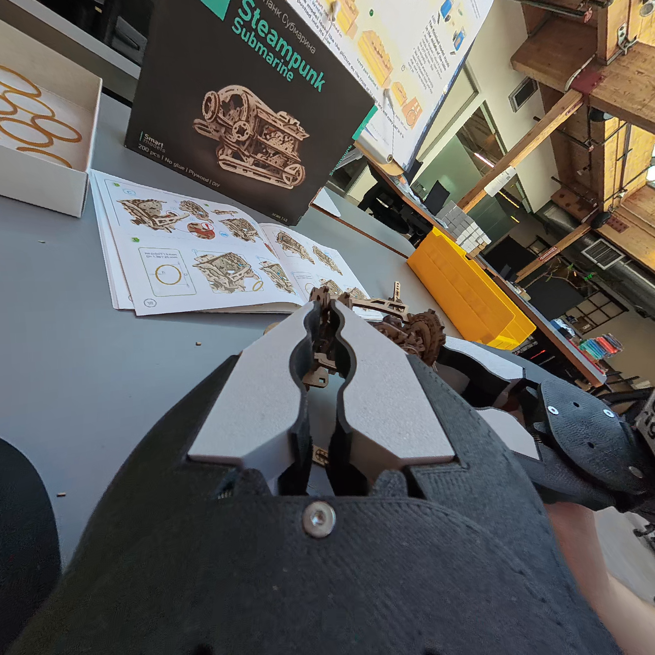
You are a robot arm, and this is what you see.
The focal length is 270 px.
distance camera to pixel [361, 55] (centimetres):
39.0
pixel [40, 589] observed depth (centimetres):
7.8
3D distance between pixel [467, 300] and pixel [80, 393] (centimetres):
62.3
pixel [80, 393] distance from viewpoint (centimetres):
12.2
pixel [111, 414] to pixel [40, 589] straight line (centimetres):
6.1
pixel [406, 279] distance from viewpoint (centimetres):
59.9
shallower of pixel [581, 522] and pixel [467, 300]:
pixel [581, 522]
